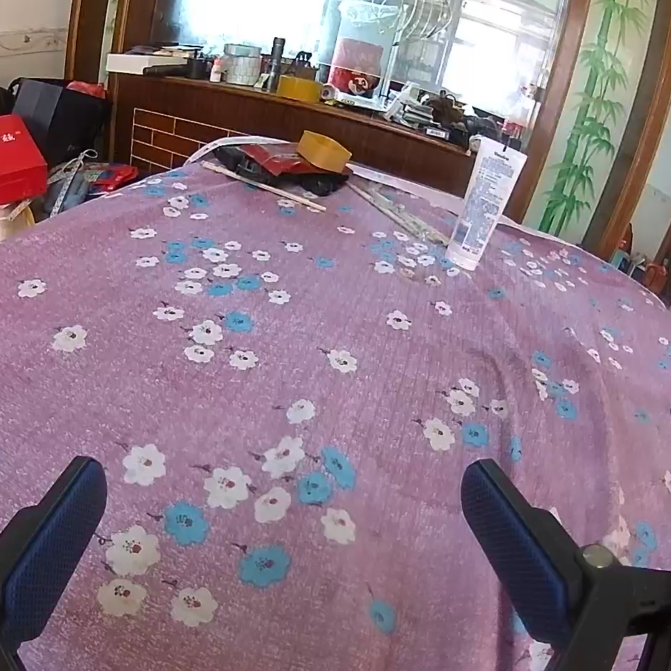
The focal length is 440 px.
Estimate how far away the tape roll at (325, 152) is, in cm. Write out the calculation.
Actual span: about 7.5 cm
Edges: (298, 142), (348, 162)
Apparent span = sqrt((348 - 298)^2 + (162 - 142)^2) = 54 px
Distance = focal length * actual span / apparent span = 440 * 7.5 / 54 = 61.1 cm
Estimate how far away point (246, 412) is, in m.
0.25
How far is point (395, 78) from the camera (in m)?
0.97
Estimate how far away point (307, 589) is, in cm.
16.3
